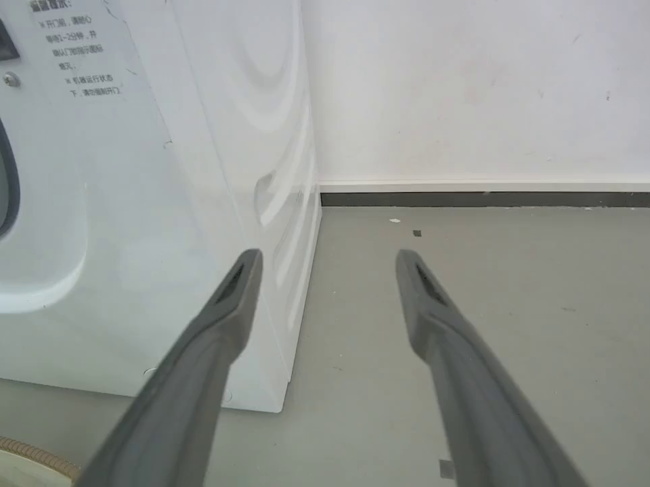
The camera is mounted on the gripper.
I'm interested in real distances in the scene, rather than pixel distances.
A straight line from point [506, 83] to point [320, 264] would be 49.5 cm long.
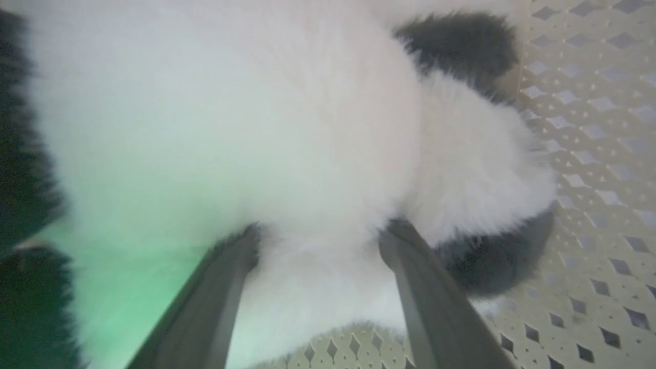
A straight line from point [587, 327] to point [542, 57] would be 12.0 cm long.
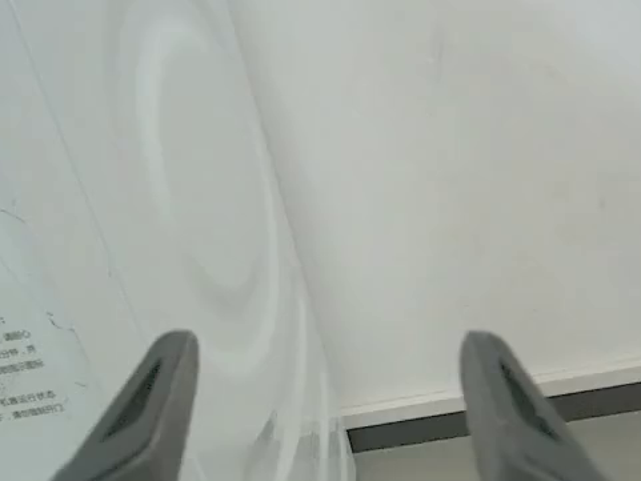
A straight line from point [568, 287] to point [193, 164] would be 51.3 cm long.
